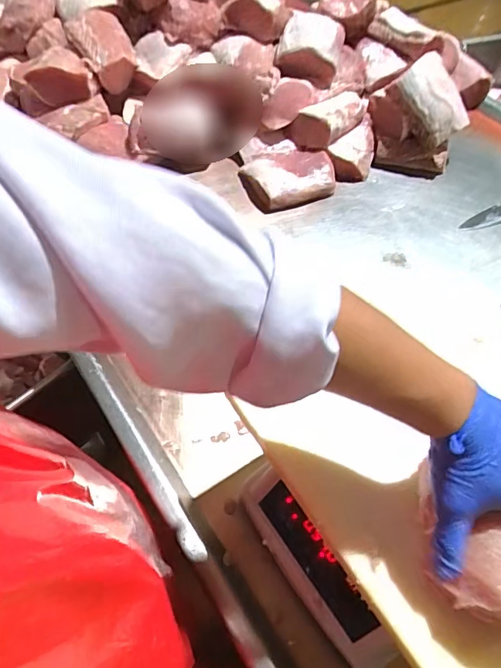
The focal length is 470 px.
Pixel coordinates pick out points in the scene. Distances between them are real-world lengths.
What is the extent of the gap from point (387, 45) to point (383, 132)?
21.5cm

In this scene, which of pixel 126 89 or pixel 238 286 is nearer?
pixel 238 286

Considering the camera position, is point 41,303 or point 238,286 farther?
point 238,286

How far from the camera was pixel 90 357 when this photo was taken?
2.228 feet

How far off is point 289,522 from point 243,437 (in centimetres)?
15.3

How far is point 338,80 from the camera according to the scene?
96.1cm

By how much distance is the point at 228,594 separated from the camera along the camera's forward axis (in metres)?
0.51

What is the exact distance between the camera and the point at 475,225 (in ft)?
2.97

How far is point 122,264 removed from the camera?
23.1 cm

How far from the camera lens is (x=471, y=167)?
1016 millimetres

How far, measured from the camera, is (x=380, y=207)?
920 mm

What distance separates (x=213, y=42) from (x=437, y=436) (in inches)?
37.83

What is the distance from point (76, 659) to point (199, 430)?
1.384 feet

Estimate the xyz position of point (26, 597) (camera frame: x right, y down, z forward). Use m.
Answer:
(-0.103, 0.121, 0.217)

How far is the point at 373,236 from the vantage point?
879mm

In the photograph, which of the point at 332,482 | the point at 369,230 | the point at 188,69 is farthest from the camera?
the point at 188,69

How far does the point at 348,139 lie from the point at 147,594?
88.9cm

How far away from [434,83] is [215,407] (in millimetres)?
737

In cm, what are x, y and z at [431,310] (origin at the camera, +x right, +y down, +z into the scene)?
(29.4, -3.8, 76.6)

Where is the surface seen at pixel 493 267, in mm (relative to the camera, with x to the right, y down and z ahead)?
(435, -118, 843)

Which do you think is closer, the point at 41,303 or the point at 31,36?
the point at 41,303

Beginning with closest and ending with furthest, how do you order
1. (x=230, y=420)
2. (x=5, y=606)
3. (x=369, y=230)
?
(x=5, y=606), (x=230, y=420), (x=369, y=230)

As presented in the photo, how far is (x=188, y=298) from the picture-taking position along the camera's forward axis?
0.25m
